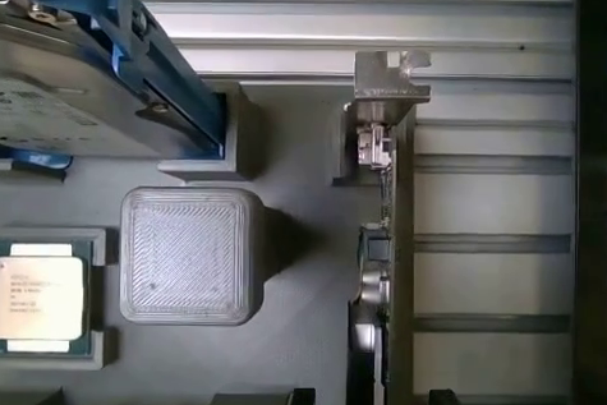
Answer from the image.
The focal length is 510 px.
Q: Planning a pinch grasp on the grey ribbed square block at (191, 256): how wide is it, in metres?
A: 0.030 m
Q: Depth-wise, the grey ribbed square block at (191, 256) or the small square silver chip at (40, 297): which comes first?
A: the grey ribbed square block
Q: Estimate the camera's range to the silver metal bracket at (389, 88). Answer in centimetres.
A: 12.4 cm
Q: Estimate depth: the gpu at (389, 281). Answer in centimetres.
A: 16.9 cm
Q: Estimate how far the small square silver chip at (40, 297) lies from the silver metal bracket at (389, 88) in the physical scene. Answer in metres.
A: 0.191 m
